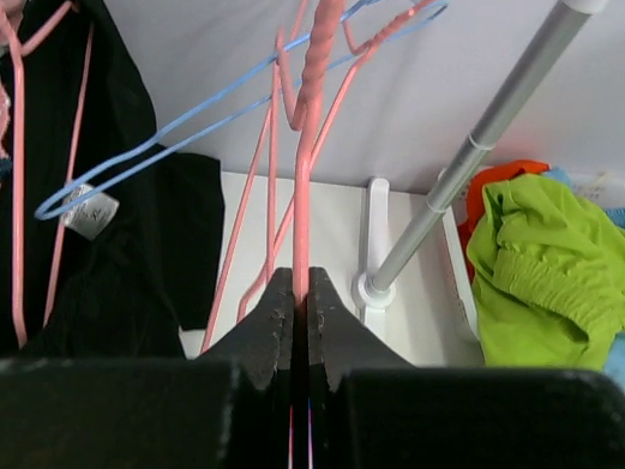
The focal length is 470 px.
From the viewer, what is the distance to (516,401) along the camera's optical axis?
33 millimetres

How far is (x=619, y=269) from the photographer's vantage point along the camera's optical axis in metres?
0.58

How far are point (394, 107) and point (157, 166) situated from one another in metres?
0.33

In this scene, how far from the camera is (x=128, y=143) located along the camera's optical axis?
35.9 centimetres

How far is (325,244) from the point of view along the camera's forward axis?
0.69 m

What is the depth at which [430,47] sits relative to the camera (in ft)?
1.66

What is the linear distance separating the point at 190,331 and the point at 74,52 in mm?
353

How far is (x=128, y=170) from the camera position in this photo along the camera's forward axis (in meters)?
0.36

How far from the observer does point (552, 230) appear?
51.7 centimetres

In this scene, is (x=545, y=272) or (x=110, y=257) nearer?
(x=110, y=257)

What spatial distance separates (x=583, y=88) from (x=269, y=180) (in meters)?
0.42

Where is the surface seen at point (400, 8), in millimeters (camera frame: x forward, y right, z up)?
(461, 87, 225)

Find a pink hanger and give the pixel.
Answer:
(310, 109)

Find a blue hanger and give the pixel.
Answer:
(220, 112)

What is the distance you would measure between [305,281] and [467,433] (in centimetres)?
9.7

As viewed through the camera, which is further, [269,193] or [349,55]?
[269,193]

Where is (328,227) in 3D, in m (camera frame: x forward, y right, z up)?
(0.699, 0.022, 0.010)

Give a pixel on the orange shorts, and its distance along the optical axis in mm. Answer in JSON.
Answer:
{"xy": [476, 200], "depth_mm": 637}

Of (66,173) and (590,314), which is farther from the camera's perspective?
(590,314)

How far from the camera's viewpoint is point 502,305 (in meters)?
0.54
